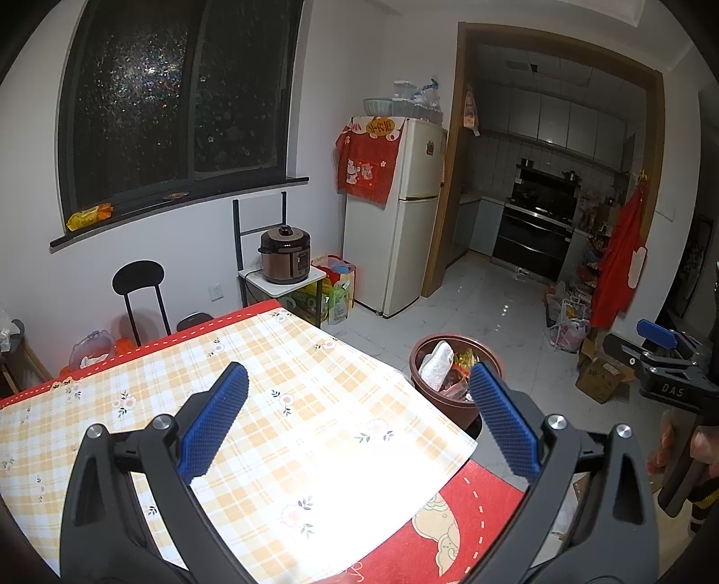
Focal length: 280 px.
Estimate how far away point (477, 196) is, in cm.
292.0
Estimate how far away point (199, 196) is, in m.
1.206
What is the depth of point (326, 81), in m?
1.452
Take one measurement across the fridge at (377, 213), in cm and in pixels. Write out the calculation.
Actual size ≈ 64.4 cm
Edge pixels: (346, 208), (434, 223)
Size in the image = √((434 − 346)² + (223 − 208)²) = 89 px
